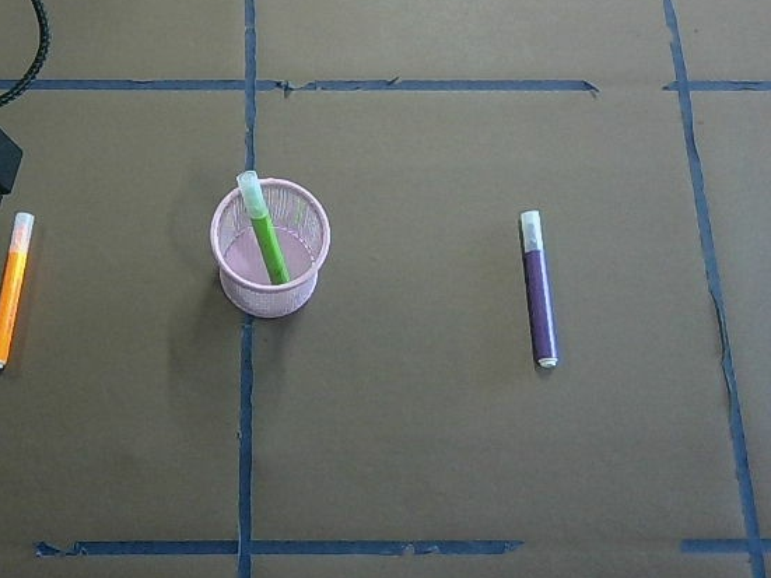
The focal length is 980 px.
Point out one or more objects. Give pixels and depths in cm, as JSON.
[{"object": "green highlighter pen", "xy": [249, 186], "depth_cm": 75.4}, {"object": "purple highlighter pen", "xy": [540, 298], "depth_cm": 81.6}, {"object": "orange highlighter pen", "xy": [21, 233], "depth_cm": 84.1}]
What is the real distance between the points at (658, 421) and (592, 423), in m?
0.054
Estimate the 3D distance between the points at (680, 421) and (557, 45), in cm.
35.3
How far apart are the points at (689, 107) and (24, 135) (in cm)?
60.4
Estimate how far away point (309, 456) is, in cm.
78.2
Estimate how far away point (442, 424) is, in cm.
78.8
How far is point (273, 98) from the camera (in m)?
0.894
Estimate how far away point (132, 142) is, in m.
0.877
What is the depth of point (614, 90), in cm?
90.0
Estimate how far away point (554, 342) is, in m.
0.816
